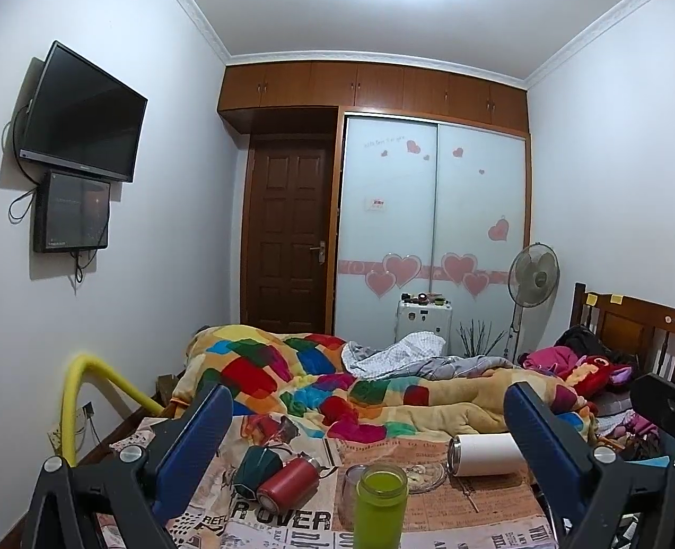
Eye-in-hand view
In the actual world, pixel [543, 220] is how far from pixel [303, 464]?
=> The actual distance between pixel [543, 220] and pixel [303, 464] is close to 232.6 cm.
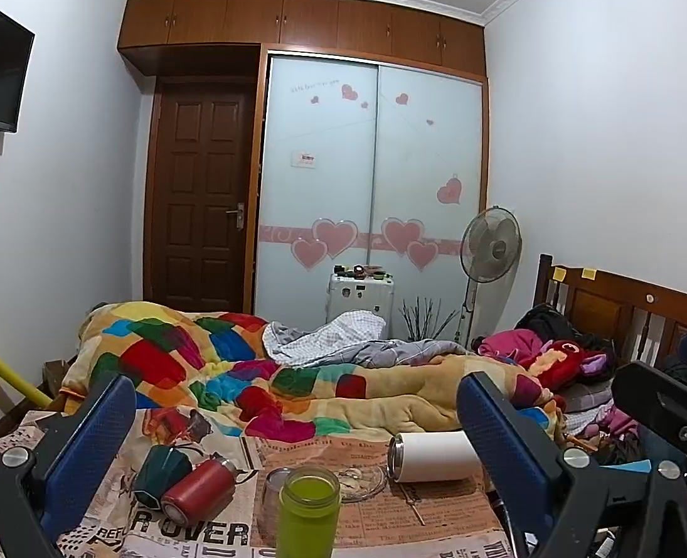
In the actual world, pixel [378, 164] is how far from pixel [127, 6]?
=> The actual distance between pixel [378, 164] and pixel [127, 6] is close to 208.0 cm.
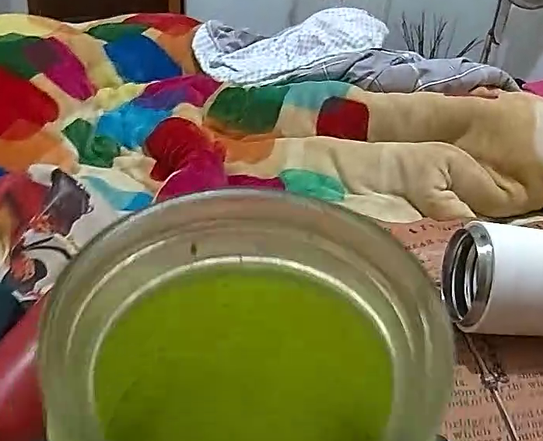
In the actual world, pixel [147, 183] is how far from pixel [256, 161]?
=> The actual distance between pixel [147, 183] and pixel [256, 161] is close to 15.4 cm.
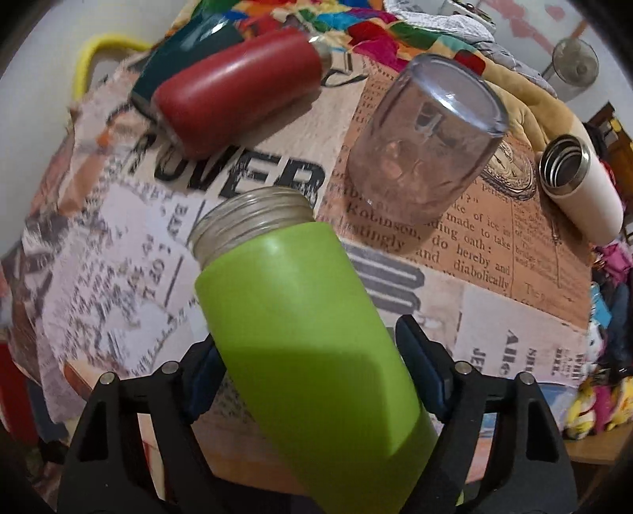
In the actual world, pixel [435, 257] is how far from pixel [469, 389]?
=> The actual distance between pixel [435, 257] and pixel [469, 389] is close to 9.3 cm.
